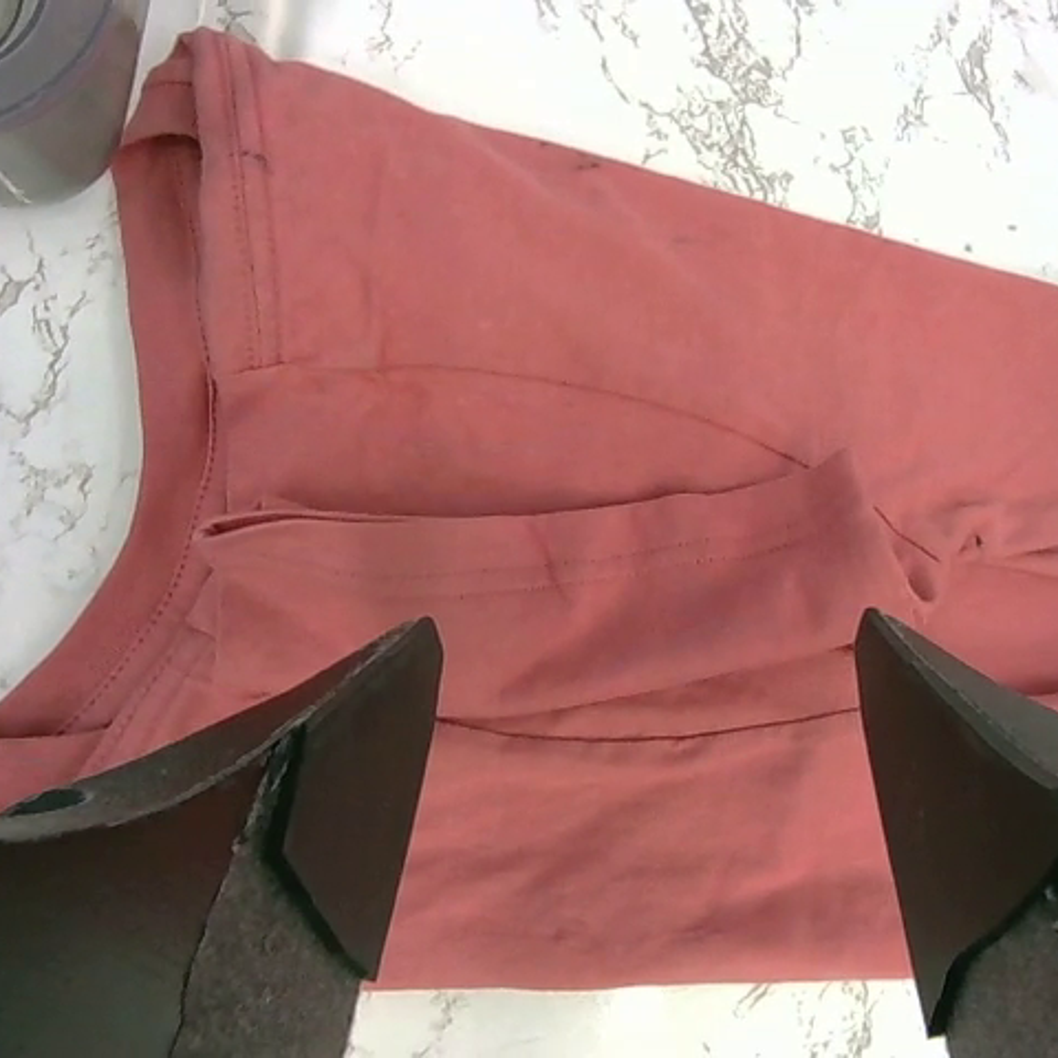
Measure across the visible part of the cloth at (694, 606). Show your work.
Actual size: about 25.5 cm
Endpoints: (583, 985), (808, 220)
Apparent size = sqrt((808 - 583)^2 + (985 - 220)^2) = 797 px
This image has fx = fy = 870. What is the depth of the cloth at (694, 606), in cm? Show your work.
Depth = focal length * actual size / apparent size = 870 * 25.5 / 797 = 27.8 cm
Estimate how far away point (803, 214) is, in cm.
29.8
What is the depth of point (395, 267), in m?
0.244
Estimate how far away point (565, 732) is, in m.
0.252
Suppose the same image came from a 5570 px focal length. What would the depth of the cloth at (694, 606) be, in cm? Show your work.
Depth = focal length * actual size / apparent size = 5570 * 25.5 / 797 = 178.2 cm
